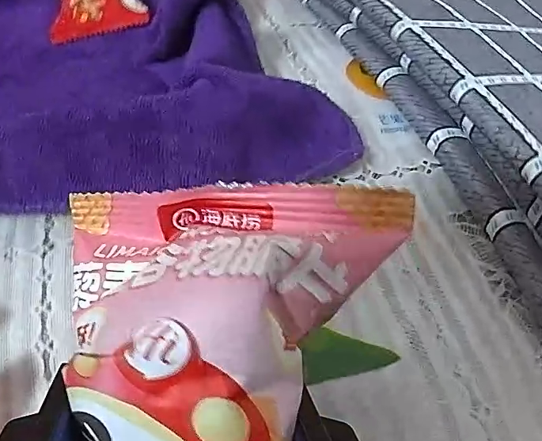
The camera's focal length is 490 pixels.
* **distant one of the spot at pixel (531, 17), the spot at pixel (362, 220):** The spot at pixel (531, 17)
* **the spot at pixel (359, 223) depth:** 3.7 inches
* **depth reading for the spot at pixel (445, 385):** 5.2 inches
* **measured depth of the spot at pixel (376, 70):** 8.3 inches
* **Euclidean the spot at pixel (12, 27)–the spot at pixel (376, 70):** 8.8 inches
* **3D distance between the spot at pixel (359, 223) and the spot at pixel (520, 340):** 3.4 inches
* **the spot at pixel (445, 385)–the spot at pixel (362, 220) distance:** 2.7 inches
